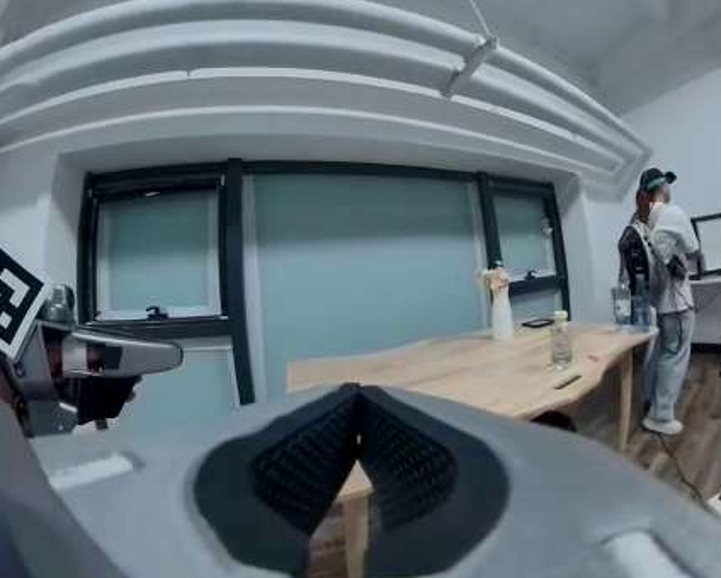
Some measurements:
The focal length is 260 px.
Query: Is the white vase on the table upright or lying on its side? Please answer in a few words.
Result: It is upright.
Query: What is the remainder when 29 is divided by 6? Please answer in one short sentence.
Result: The remainder is 5.
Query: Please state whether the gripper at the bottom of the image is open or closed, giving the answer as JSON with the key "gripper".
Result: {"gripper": "closed"}
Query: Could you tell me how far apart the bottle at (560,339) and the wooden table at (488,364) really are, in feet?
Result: approx. 0.8 ft
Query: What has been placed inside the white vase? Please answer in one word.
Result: Flowers
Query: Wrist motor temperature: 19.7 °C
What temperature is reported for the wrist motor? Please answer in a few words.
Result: 19.7 °C
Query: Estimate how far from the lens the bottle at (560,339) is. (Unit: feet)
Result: approx. 2.2 ft
